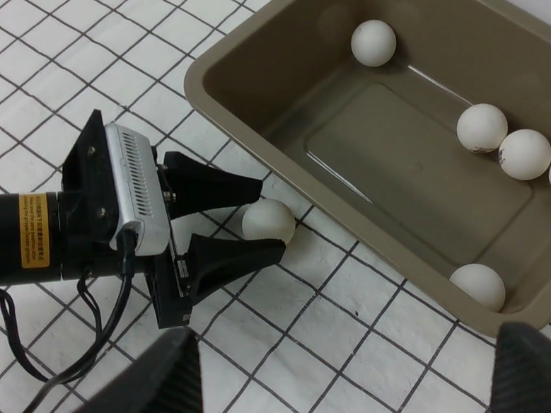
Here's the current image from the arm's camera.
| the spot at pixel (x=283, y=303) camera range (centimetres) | 47.3 |
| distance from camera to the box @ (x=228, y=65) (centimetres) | 48.8 |
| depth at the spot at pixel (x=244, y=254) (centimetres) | 41.1 |
